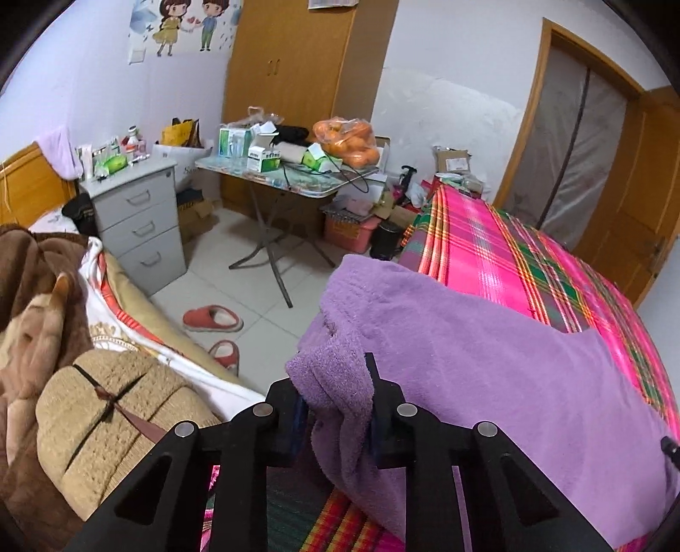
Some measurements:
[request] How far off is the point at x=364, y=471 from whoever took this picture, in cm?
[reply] About 8.4 centimeters.
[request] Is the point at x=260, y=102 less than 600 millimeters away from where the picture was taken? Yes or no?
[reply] No.
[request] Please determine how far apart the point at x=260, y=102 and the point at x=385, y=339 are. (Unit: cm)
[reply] About 155.6 centimeters.
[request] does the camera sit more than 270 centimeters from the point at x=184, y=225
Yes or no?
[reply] No.
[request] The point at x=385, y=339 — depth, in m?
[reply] About 0.152 meters.
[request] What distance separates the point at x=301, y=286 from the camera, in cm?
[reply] About 124.6 centimeters.
